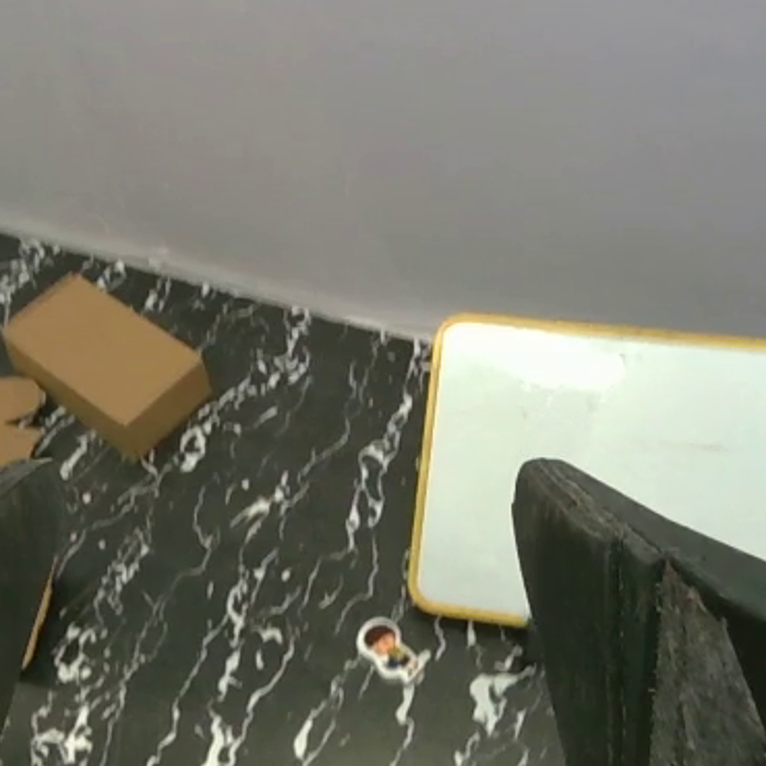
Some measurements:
<question>From this view, does the cardboard at pixel (102, 361) appear narrower than 6 inches? Reply YES or NO.</question>
<answer>YES</answer>
<question>Right or left? Which way must the cardboard at pixel (102, 361) be moved for it to appear horizontally centred in the photo?</question>
<answer>Right</answer>
